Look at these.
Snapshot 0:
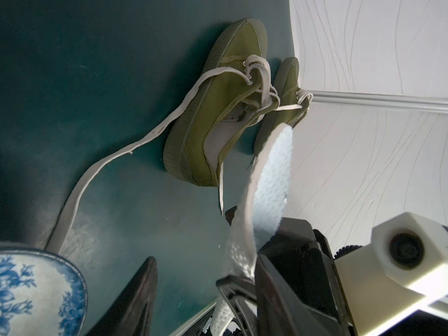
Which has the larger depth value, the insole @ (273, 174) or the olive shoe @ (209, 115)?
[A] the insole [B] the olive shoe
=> B
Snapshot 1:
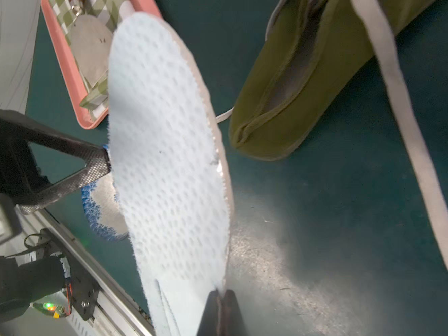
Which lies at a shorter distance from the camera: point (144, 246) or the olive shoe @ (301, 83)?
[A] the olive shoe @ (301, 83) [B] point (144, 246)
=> B
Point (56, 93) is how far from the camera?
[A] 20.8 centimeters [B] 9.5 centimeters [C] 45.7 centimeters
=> C
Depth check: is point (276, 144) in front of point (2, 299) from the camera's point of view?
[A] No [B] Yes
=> B
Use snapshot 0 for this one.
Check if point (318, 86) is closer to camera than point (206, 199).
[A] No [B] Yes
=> A
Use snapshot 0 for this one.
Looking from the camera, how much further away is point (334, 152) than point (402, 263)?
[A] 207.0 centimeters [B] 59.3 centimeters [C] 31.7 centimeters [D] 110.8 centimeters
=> B
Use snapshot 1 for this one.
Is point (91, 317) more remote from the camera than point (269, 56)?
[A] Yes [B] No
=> A
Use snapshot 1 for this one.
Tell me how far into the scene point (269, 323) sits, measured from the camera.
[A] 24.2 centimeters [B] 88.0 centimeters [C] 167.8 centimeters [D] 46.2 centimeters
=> A
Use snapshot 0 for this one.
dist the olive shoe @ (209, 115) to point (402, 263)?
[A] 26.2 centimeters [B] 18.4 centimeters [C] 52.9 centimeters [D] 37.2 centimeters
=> B
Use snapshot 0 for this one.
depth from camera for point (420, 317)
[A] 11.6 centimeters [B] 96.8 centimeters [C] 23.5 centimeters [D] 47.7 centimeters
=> A
